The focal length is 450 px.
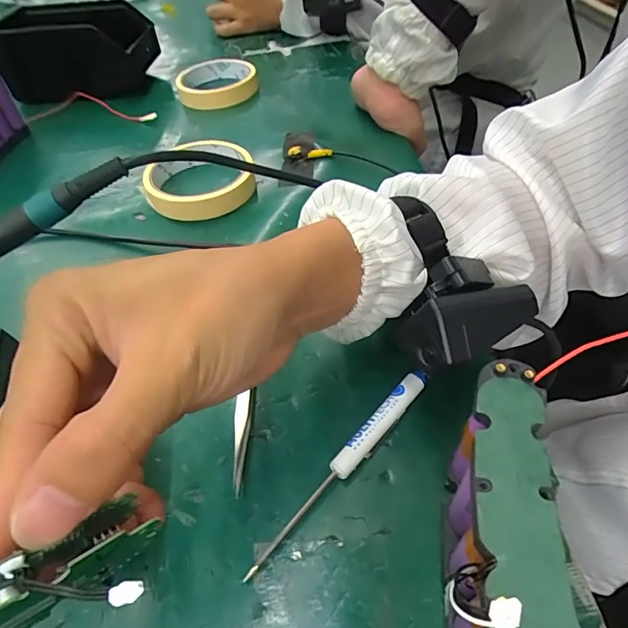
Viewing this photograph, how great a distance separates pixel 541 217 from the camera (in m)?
0.266

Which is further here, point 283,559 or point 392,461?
point 392,461

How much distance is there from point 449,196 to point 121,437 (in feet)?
0.626

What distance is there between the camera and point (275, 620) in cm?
19.2

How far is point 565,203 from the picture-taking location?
27.2 cm

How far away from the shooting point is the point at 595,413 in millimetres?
426

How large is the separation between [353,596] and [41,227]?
214 millimetres

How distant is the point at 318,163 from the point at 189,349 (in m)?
0.299

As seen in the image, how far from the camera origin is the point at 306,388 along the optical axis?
26.2 cm

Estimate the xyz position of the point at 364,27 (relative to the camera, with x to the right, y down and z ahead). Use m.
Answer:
(0.067, -0.375, 0.594)

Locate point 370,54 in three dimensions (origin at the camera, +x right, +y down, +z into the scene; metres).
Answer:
(0.051, -0.231, 0.404)

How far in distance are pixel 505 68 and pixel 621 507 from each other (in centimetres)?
64.1

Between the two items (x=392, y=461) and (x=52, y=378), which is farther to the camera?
(x=392, y=461)

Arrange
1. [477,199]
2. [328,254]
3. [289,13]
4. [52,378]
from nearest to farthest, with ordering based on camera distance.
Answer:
[52,378]
[328,254]
[477,199]
[289,13]

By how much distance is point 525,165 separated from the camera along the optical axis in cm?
27.8

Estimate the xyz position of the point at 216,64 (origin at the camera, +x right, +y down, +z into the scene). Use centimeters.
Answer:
(-11.6, -29.6, 53.9)

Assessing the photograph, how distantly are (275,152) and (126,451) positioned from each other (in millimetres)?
361

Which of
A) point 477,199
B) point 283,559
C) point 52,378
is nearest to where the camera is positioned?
point 52,378

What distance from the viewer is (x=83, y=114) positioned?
0.502 m

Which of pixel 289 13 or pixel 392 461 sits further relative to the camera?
pixel 289 13

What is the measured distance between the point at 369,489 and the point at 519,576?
0.102 meters

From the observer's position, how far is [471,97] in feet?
2.410

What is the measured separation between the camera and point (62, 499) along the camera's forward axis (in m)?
0.114
